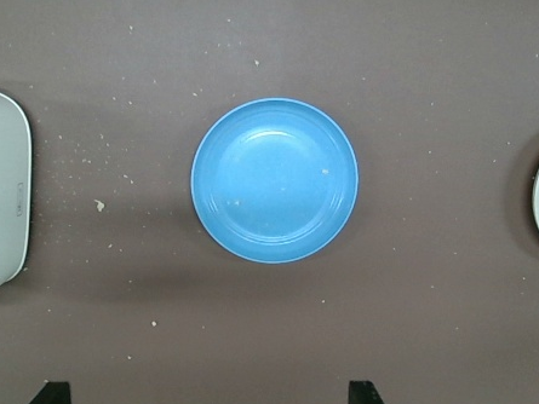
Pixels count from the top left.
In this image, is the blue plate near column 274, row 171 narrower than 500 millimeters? Yes
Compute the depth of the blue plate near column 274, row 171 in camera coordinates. Looks like 571 millimeters.
